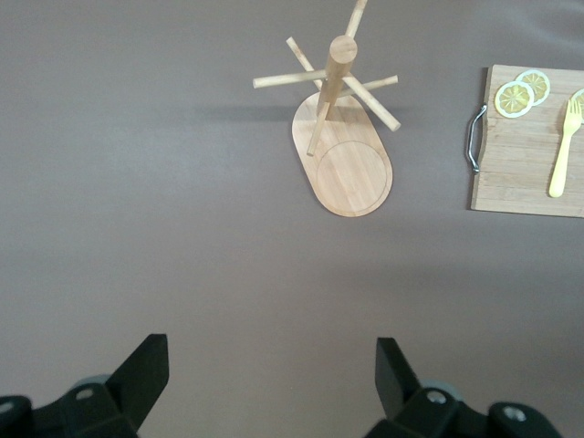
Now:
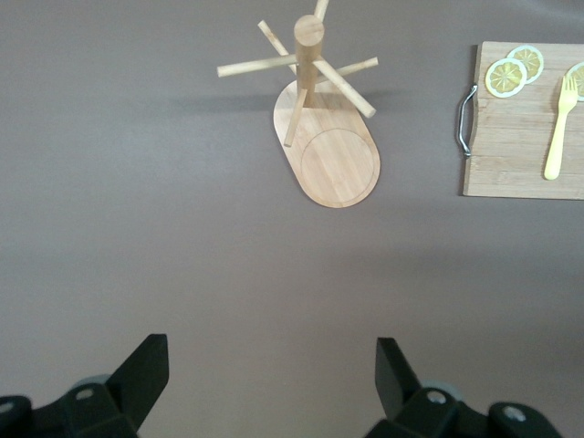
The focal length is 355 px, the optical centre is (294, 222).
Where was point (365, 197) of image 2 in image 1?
[377, 208]
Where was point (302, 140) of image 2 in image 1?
[319, 150]
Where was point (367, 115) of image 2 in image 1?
[392, 129]
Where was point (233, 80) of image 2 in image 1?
[256, 91]
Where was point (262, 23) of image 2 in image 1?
[290, 39]
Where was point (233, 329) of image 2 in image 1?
[243, 332]
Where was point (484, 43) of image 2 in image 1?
[495, 66]
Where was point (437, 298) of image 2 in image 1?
[443, 308]
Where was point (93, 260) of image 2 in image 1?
[110, 259]
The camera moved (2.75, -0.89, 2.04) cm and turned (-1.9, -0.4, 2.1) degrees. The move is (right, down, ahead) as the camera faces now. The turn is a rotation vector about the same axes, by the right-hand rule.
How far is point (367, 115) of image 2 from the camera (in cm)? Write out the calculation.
Match in image 1: (392, 129)
Lens distortion: small
With the camera's turn undone = (392, 129) rotated by (1.9, 0.4, -2.1) degrees = (392, 112)
Disparity in x = 392 - 367 = 25 px
Pixels from centre = 392 - 294 = 98 px
Depth = (focal length * move right - pixels from centre * move ahead) / disparity = (355 * 2.75 - 98 * 2.04) / 25 = (976.25 - 199.92) / 25 = 776.33 / 25 = 31.1 cm
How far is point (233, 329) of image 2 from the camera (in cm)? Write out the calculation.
Match in image 1: (243, 332)
Lens distortion: small
With the camera's turn undone = (243, 332) rotated by (1.9, 0.4, -2.1) degrees = (250, 321)
Disparity in x = 250 - 233 = 17 px
Pixels from centre = 250 - 294 = -44 px
Depth = (focal length * move right - pixels from centre * move ahead) / disparity = (355 * 2.75 - (-44) * 2.04) / 17 = (976.25 - (-89.76)) / 17 = 1066.01 / 17 = 62.7 cm
